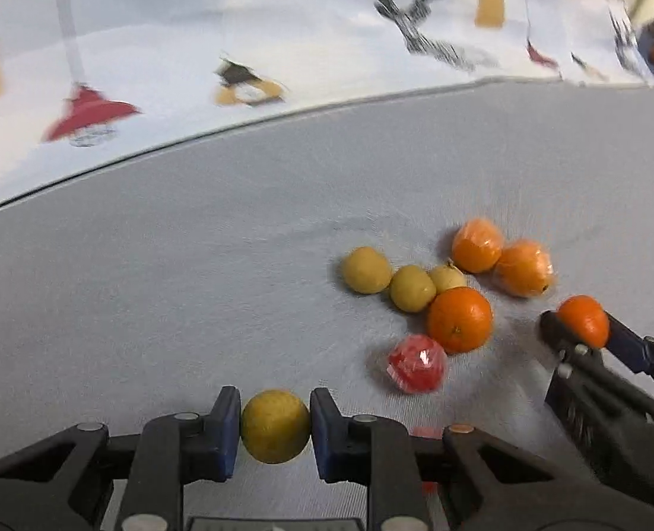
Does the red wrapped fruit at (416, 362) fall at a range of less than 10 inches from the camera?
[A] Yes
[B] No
A

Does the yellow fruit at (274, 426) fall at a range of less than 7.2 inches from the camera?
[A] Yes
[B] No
A

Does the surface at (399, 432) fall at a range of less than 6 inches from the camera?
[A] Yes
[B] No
A

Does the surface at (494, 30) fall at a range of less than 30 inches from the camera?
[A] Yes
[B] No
A

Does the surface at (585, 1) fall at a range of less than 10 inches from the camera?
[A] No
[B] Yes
A

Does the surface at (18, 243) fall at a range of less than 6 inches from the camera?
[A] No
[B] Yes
A

